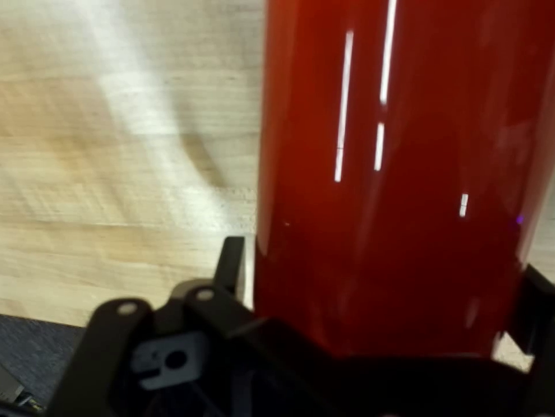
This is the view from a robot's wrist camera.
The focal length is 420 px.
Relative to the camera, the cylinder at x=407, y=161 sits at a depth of 9cm.
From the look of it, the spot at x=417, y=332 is 11cm from the camera.
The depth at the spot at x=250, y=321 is 11cm.
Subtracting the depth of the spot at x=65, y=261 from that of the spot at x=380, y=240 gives -15cm.
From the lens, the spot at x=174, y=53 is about 15cm away.
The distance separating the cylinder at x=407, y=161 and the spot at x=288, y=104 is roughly 3cm.
